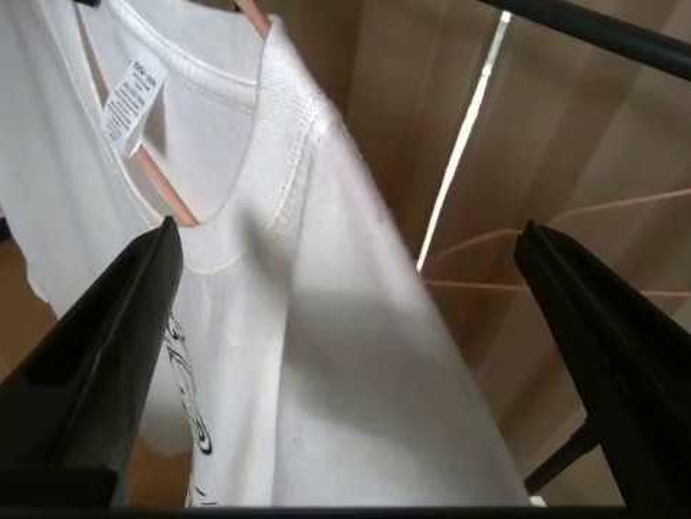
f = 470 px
Of the surface at (615, 144) and the surface at (425, 241), which is a longer way from the camera?
Answer: the surface at (425, 241)
Tell me the distance between the camera and the surface at (517, 436). (in mm) A rough figure will do.
Answer: 1142 mm
Distance of the surface at (411, 219) from the lens, in mm? A rough figure will do.
Answer: 1020 mm
Tell me the distance between the camera and the surface at (655, 189). (in mm) A rough figure will do.
Answer: 658 mm
At what distance from the camera does the surface at (517, 163) appear, in mm? A rough figure will do.
Answer: 795 mm
